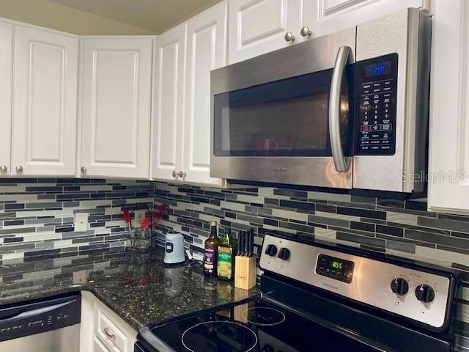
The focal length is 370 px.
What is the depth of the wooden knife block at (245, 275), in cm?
163.9
